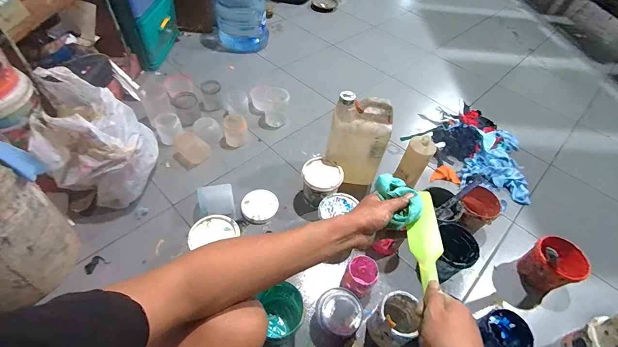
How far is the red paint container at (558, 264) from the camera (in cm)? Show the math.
Endpoints: (516, 266), (591, 266)
Physical size ≈ 21.5 cm
Size in the image = 591 − 516 = 75 px
Focal length ≈ 300 px
Distance = focal length × physical size / size in the image = 300 × 21.5 / 75 = 86.0 cm
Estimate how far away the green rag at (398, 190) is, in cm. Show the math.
Endpoints: (387, 173), (406, 228)
Physical size ≈ 9.8 cm
Size in the image = √((406 − 387)² + (228 − 173)²) = 58 px
Distance = focal length × physical size / size in the image = 300 × 9.8 / 58 = 50.7 cm
